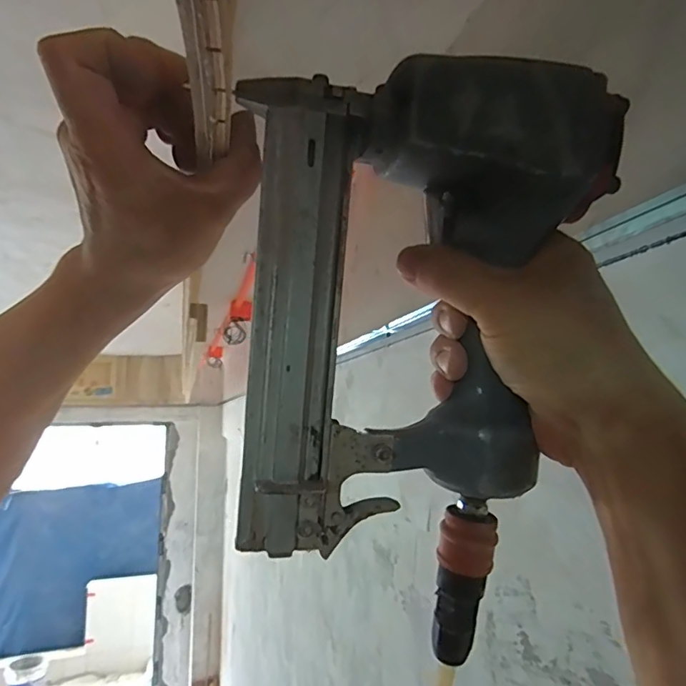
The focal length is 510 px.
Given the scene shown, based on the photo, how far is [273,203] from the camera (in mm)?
219

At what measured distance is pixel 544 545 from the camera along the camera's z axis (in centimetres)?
37.4

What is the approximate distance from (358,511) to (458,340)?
96 mm

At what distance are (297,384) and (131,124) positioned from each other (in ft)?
0.450

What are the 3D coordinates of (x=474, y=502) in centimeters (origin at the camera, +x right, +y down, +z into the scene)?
(6.5, 7.9, 25.4)

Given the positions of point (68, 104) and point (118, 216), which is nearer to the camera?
point (68, 104)

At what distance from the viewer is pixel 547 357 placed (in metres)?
0.206

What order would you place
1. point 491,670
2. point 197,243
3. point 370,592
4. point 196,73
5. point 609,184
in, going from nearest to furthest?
point 196,73, point 609,184, point 197,243, point 491,670, point 370,592

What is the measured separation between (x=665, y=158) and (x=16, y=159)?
81.0 centimetres

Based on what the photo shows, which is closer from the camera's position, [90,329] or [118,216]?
[118,216]

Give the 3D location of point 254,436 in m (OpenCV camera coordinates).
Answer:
(-0.039, 0.041, 0.227)

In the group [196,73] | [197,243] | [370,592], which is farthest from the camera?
[370,592]

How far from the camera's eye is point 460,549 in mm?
252

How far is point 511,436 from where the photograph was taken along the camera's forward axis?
0.773ft

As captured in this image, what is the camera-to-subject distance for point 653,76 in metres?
0.304

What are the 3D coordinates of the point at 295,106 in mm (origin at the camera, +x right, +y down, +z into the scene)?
(-20, -99, 214)

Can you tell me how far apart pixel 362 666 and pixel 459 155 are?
2.771 feet

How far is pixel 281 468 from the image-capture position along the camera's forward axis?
22.7 centimetres

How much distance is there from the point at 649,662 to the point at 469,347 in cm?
13.6

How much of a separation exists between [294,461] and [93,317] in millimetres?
142

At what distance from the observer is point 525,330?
0.688 ft

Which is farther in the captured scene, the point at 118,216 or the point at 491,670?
the point at 491,670

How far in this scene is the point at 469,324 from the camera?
0.247m
